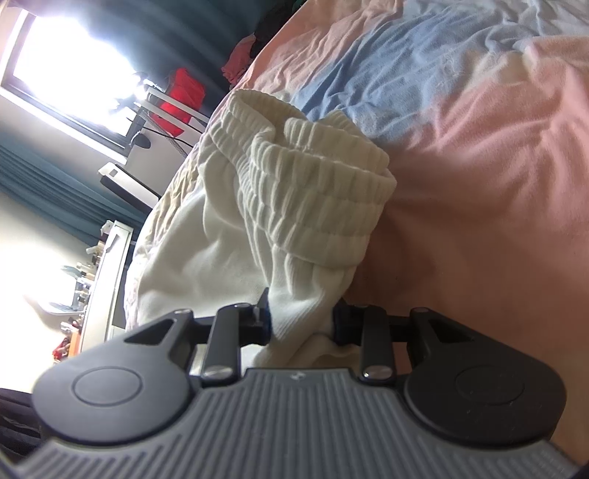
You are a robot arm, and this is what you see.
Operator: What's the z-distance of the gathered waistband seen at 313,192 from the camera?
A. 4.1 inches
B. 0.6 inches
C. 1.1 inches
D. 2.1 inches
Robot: A
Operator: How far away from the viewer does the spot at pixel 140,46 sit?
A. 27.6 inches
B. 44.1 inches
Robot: B
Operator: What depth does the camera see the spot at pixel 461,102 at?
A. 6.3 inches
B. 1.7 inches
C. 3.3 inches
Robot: A
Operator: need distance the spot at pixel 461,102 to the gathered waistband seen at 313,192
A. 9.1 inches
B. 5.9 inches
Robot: B
